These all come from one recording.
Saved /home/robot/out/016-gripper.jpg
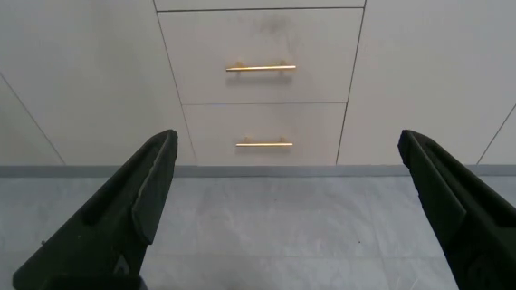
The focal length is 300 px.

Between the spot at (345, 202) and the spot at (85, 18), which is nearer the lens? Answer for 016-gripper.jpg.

the spot at (85, 18)

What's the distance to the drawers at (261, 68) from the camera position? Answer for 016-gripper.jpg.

646 millimetres

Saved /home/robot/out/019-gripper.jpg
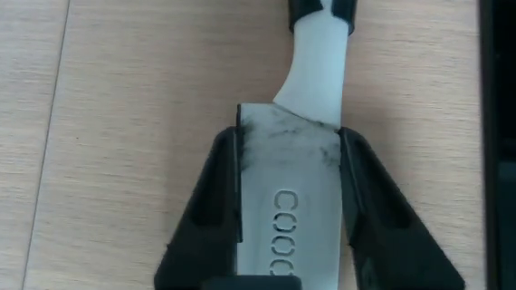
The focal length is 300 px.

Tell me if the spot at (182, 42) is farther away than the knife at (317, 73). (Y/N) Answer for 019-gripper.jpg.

Y

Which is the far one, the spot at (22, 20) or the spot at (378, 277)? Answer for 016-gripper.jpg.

the spot at (378, 277)

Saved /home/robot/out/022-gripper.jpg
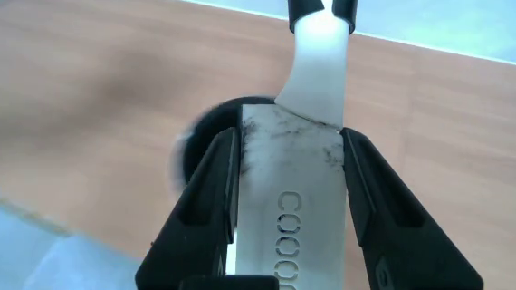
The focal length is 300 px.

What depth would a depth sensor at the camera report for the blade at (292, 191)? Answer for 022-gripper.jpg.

120 millimetres

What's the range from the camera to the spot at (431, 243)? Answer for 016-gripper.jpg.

770 millimetres

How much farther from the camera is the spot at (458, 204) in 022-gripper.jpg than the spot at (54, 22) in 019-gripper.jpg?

280 millimetres

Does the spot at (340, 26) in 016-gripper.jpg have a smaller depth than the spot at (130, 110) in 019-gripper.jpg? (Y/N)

N

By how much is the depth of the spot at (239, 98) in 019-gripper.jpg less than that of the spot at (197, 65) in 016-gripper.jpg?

524 millimetres

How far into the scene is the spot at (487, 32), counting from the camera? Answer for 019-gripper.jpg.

136 millimetres

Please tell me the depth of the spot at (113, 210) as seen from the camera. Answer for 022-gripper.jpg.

474 millimetres

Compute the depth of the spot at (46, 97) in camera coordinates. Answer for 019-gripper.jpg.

144 millimetres

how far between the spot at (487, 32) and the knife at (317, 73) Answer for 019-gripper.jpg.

90 millimetres

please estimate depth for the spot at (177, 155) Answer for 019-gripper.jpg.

136 millimetres

